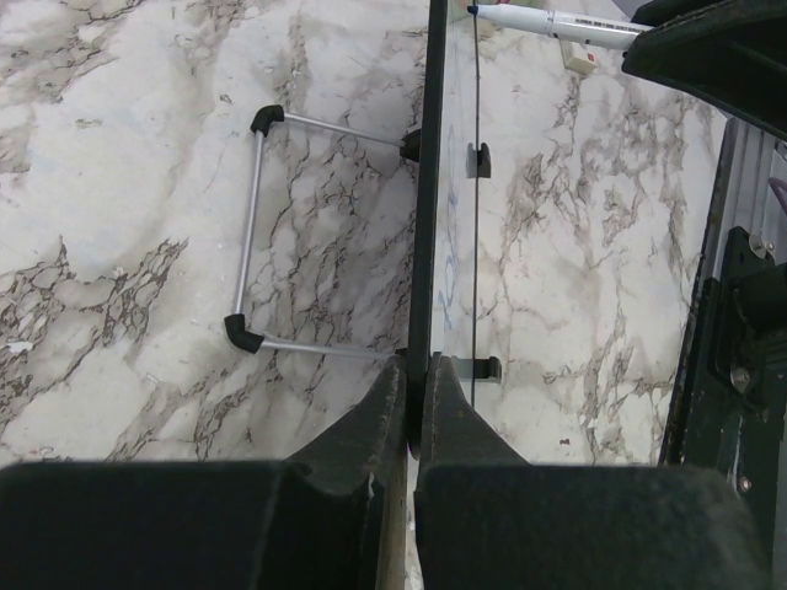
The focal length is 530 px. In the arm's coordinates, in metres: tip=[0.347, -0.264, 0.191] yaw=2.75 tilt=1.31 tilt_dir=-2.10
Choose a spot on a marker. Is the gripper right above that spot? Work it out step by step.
Marker: pixel (584, 30)
Where the gripper would land: (283, 448)
Offset right in the image ≈ 0.056 m
Offset up in the image ≈ 0.137 m
Image right, in the arm's axes = (cos(yaw), sin(yaw)) = (cos(2.75), sin(2.75)) = (-0.924, 0.382)
Image up, in the arm's axes = (-sin(yaw), cos(yaw)) = (-0.382, -0.924)
Move = offset right × image right + offset up × image up = 0.056 × (-0.924, 0.382) + 0.137 × (-0.382, -0.924) = (-0.104, -0.105) m
New position = tip + move = (0.347, -0.264) + (-0.104, -0.105) = (0.243, -0.369) m
Distance to move = √((-0.104)² + (-0.105)²) = 0.148 m
Lined up (within 0.02 m)? 0.148 ≥ 0.02, so no
